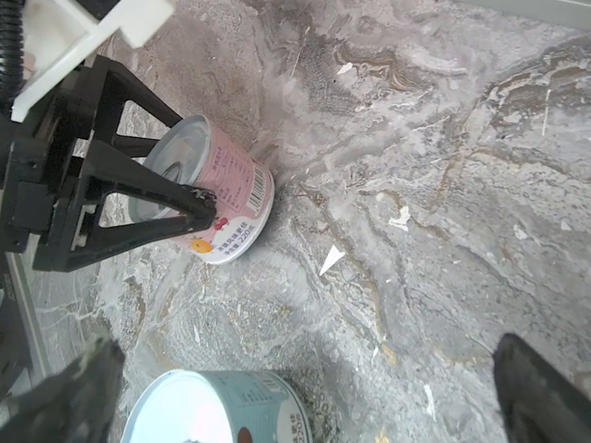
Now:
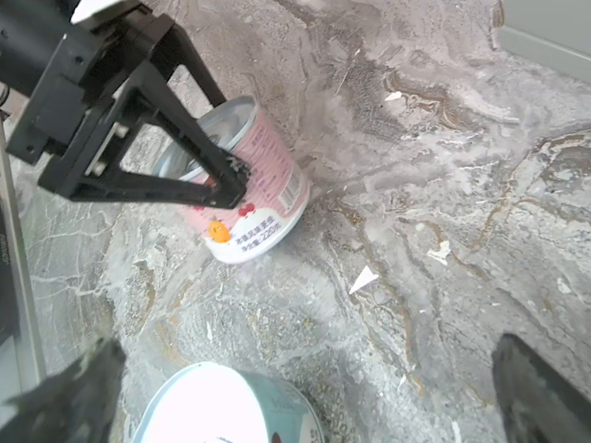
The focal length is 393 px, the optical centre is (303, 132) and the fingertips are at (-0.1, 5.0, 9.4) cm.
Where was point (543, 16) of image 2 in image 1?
out of view
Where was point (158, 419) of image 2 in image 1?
[139, 428]
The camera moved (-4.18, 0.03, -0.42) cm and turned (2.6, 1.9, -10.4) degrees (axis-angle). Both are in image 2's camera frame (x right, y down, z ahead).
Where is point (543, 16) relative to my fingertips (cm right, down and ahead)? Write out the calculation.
Same point in image 1: out of view, so can't triangulate
Estimated depth ≈ 23.7 cm
Right of the camera ≈ 14.6 cm
Down from the camera ≈ -6.6 cm
Offset = (right, down, depth) - fingertips = (14.6, -6.6, 23.7) - (-0.1, 5.0, 9.4) = (14.7, -11.6, 14.3) cm
Between the fingers? no
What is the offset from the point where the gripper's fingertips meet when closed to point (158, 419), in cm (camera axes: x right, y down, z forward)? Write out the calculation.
Same point in image 1: (139, 428)
Lens distortion: small
Without the rotation = (139, 428) rotated by (-2.6, -1.9, 10.4) degrees = (62, 424)
Parallax in x = 62 - 158 = -96 px
Pixels from centre = 62 - 303 = -241 px
Depth = (focal length * move right - pixels from centre * move ahead) / parallax = (393 * (-4.18) - (-241) * (-0.42)) / (-96) = (-1642.74 - 101.22) / (-96) = -1743.96 / (-96) = 18.2 cm
Right of the camera ≈ -6.6 cm
Down from the camera ≈ 12.5 cm
Offset = (right, down, depth) - fingertips = (-6.6, 12.5, 18.2) - (-0.1, 5.0, 9.4) = (-6.5, 7.5, 8.8) cm
Between the fingers? no
